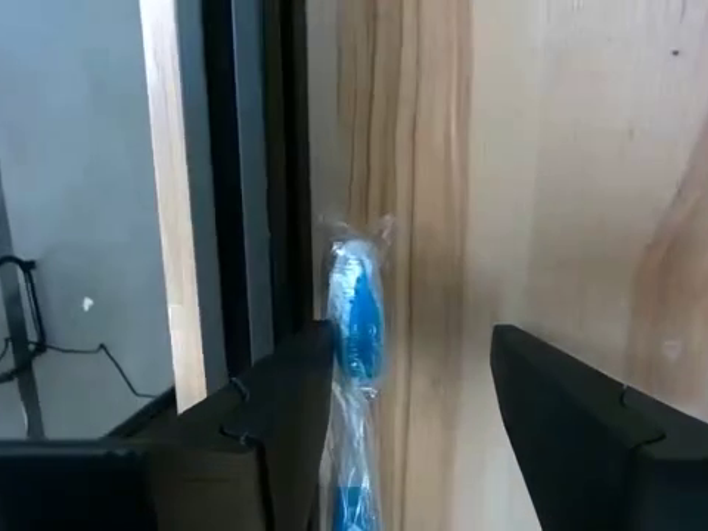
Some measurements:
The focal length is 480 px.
sideways move needed to align with the wrapped blue toothbrush seen at (359,319)? Give it in millimetres. Roughly is fine. Just the number. Use signs: + is right.
=> -14
Report the depth value at the wrapped blue toothbrush seen at (359,319). Give it in millimetres. Roughly is fine. Just the number.
=> 104
